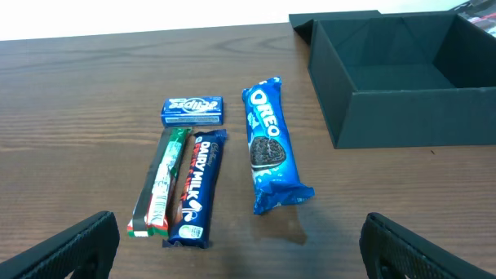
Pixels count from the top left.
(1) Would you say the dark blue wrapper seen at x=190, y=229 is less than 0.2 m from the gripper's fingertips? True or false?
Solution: true
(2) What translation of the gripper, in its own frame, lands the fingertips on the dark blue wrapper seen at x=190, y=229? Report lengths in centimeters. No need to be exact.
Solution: left by 4 cm; down by 10 cm; forward by 10 cm
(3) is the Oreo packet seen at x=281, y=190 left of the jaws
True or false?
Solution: false
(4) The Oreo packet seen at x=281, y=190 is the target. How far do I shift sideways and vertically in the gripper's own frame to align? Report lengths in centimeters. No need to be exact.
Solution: right by 4 cm; down by 7 cm
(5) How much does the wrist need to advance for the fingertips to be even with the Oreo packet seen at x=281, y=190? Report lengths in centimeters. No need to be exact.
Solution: 11 cm
